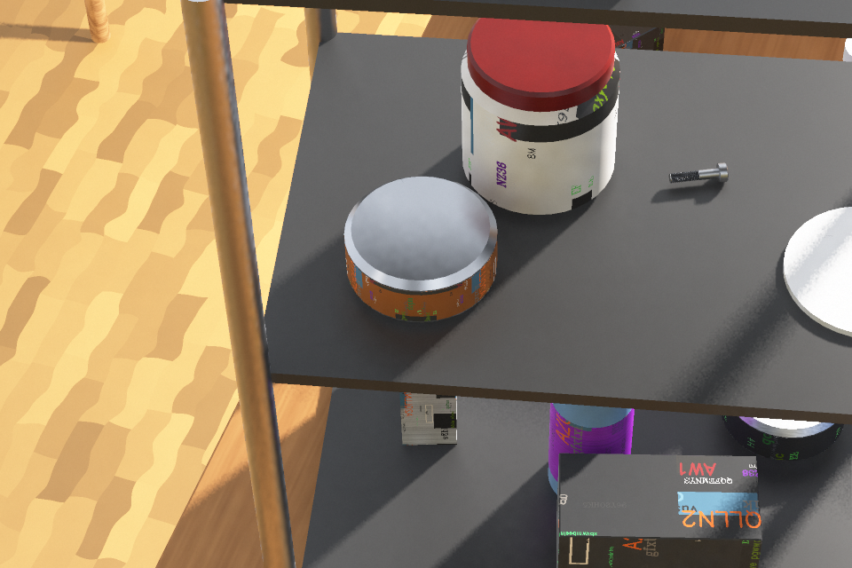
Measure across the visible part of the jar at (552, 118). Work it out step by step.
Actual size ≈ 8.7 cm
Opposite edges: (461, 113), (616, 122)
Size in pixels = √((616 - 461)² + (122 - 113)²) = 155 px
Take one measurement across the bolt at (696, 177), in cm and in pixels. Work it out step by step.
Actual size ≈ 3.4 cm
Opposite edges: (670, 182), (728, 171)
Size in pixels = √((728 - 670)² + (182 - 171)²) = 59 px
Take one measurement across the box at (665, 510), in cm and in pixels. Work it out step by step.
Actual size ≈ 12.6 cm
Opposite edges: (556, 510), (759, 510)
Size in pixels = 759 - 556 = 203 px
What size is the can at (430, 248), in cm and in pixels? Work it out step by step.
Actual size ≈ 8.3 cm
Opposite edges: (345, 248), (497, 248)
Size in pixels = 497 - 345 = 152 px
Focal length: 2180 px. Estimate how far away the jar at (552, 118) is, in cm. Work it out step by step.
Depth = focal length · actual size / size in pixels = 2180 · 8.7 / 155 = 122.4 cm
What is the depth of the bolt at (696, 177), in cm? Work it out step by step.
Depth = focal length · actual size / size in pixels = 2180 · 3.4 / 59 = 125.6 cm
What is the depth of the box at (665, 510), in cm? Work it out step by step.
Depth = focal length · actual size / size in pixels = 2180 · 12.6 / 203 = 135.3 cm
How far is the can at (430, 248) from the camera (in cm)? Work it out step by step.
Depth = focal length · actual size / size in pixels = 2180 · 8.3 / 152 = 119.0 cm
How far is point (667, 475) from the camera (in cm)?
137.8
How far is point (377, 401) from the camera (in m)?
1.519
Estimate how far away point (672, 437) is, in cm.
149.3
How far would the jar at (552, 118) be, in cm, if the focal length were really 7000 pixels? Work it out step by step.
Depth = focal length · actual size / size in pixels = 7000 · 8.7 / 155 = 392.9 cm
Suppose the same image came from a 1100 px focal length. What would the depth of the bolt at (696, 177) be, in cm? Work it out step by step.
Depth = focal length · actual size / size in pixels = 1100 · 3.4 / 59 = 63.4 cm
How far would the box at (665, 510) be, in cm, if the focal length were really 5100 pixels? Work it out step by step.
Depth = focal length · actual size / size in pixels = 5100 · 12.6 / 203 = 316.6 cm
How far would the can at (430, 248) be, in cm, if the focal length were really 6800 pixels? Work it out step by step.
Depth = focal length · actual size / size in pixels = 6800 · 8.3 / 152 = 371.3 cm
